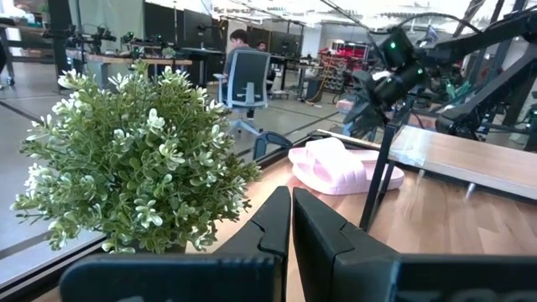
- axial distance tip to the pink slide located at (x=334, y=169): 0.404 metres
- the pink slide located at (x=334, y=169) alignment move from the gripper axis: right 0.116 metres; down 0.159 metres
